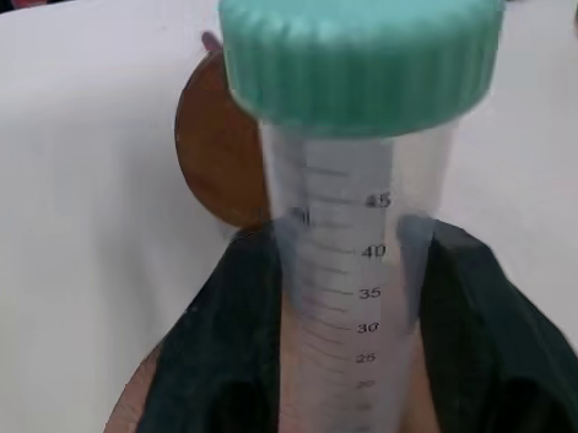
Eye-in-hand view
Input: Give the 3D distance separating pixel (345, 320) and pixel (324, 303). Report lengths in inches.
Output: 0.2
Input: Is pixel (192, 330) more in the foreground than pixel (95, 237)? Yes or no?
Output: Yes.
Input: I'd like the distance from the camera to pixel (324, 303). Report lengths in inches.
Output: 3.1
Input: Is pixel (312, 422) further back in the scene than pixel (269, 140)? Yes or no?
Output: Yes.
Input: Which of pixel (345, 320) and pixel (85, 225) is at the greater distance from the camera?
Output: pixel (85, 225)
